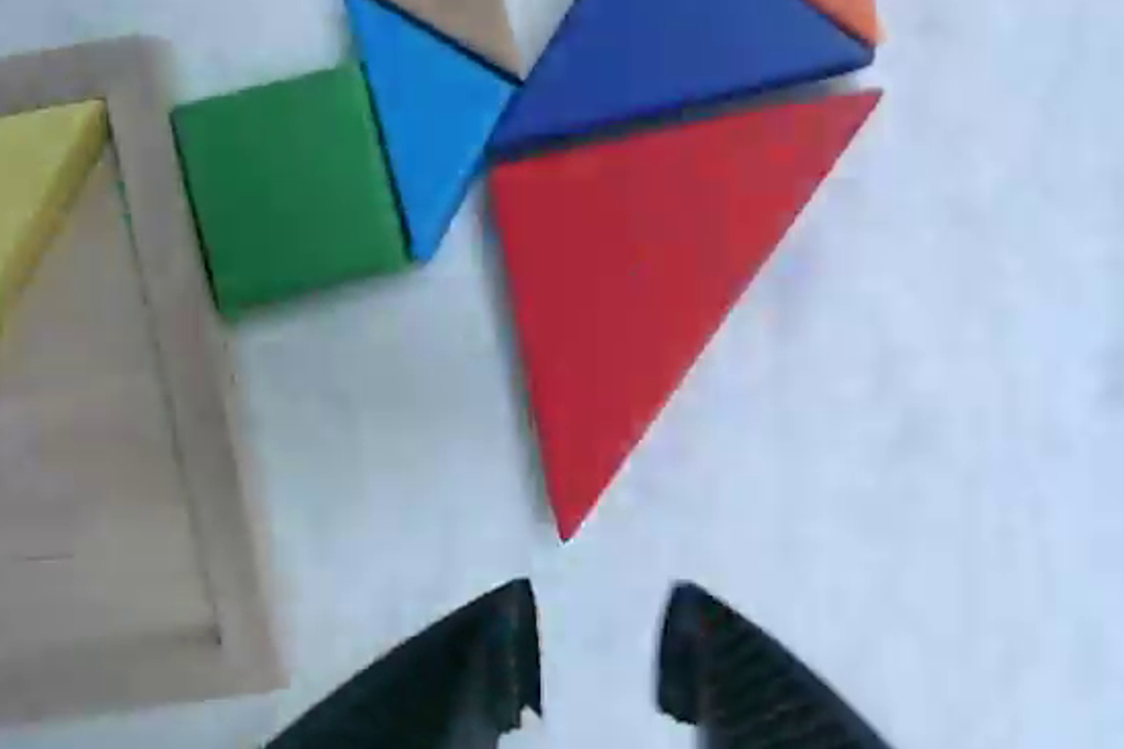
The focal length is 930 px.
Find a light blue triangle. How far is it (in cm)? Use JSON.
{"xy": [424, 105], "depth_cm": 16.8}
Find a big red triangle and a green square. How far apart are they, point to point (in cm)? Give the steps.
Big red triangle: at (647, 269), depth ≈ 17.1 cm
Green square: at (289, 183), depth ≈ 16.9 cm
Offset across the image ≈ 6.7 cm
Depth offset = 17.1 − 16.9 = 0.2 cm
Distance = √(offset across the image² + depth offset²) = √(6.7² + 0.2²) = 6.7 cm
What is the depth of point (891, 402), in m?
0.178
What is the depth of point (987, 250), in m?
0.172
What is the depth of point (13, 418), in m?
0.184
